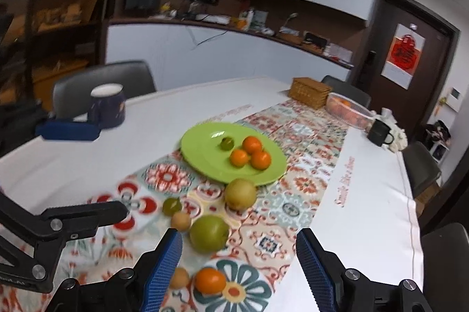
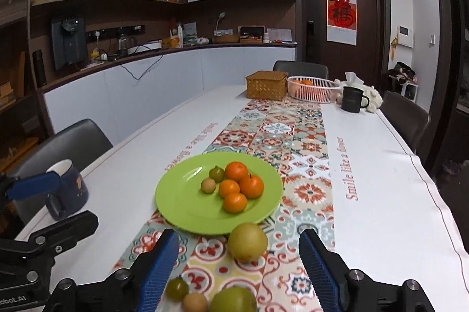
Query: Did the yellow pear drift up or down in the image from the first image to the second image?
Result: Down
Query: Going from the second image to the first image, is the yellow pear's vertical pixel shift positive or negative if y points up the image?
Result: Positive
